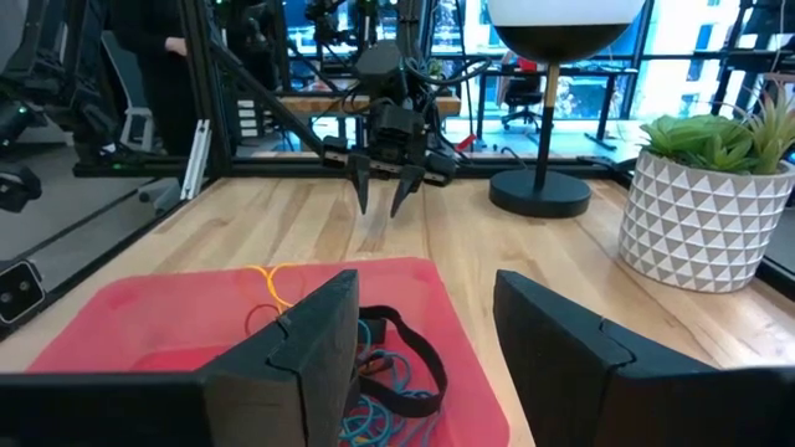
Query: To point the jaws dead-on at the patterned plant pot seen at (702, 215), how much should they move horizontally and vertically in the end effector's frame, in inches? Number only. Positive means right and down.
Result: [10.9, 2.8]
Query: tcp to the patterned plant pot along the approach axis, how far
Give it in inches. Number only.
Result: 10.2
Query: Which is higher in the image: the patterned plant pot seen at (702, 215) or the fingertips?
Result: the patterned plant pot seen at (702, 215)
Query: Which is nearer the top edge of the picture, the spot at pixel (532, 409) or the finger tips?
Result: the finger tips
